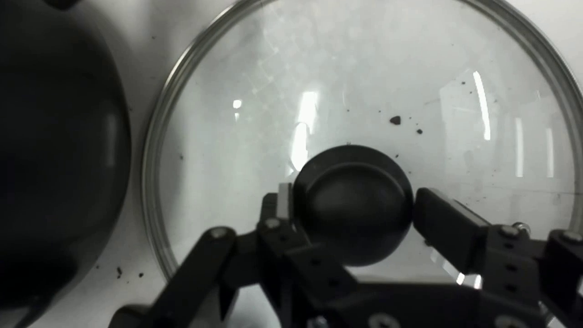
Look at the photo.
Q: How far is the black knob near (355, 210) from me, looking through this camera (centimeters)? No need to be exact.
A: 15
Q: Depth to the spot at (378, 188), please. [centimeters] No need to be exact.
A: 15
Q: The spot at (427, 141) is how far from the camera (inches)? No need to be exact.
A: 7
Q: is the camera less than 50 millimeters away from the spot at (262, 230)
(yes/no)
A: no
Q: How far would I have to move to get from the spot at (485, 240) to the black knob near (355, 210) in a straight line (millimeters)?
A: 51
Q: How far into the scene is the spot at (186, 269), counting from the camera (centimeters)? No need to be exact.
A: 10
